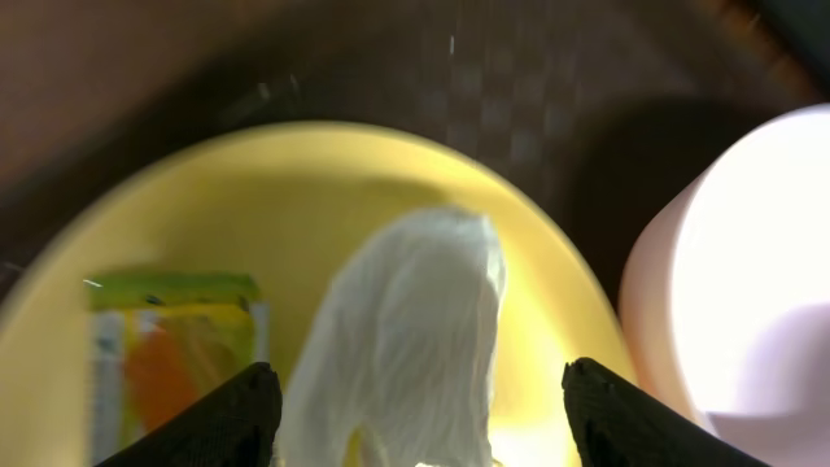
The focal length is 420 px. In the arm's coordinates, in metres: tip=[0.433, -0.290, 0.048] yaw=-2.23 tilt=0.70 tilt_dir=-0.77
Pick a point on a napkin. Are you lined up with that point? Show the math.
Napkin: pixel (415, 311)
Spot straight below the gripper: (408, 376)
Offset right in the image: about 0.002 m
Offset up in the image: about 0.018 m
Image right, in the arm's axes = (cos(yaw), sin(yaw)) = (cos(-2.23), sin(-2.23)) = (-0.612, -0.790)
Image up, in the arm's axes = (-sin(yaw), cos(yaw)) = (0.790, -0.612)
Move = offset right * image right + offset up * image up = 0.002 * (-0.612, -0.790) + 0.018 * (0.790, -0.612) = (0.013, -0.013) m
New position = tip + move = (0.433, -0.290) + (0.013, -0.013) = (0.446, -0.303) m
Length of the move = sqrt(0.013^2 + (-0.013)^2) = 0.018 m
Lined up (within 0.02 m)? 0.018 < 0.02, so yes
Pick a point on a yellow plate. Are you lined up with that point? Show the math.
Yellow plate: pixel (261, 183)
Spot straight below the gripper: (408, 376)
Offset right in the image: about -0.048 m
Offset up in the image: about 0.059 m
Image right, in the arm's axes = (cos(yaw), sin(yaw)) = (cos(-2.23), sin(-2.23)) = (-0.612, -0.790)
Image up, in the arm's axes = (-sin(yaw), cos(yaw)) = (0.790, -0.612)
Move = offset right * image right + offset up * image up = -0.048 * (-0.612, -0.790) + 0.059 * (0.790, -0.612) = (0.076, 0.002) m
New position = tip + move = (0.433, -0.290) + (0.076, 0.002) = (0.509, -0.288) m
Length of the move = sqrt(0.076^2 + 0.002^2) = 0.076 m
Lined up (within 0.02 m)? 0.076 >= 0.02, so no
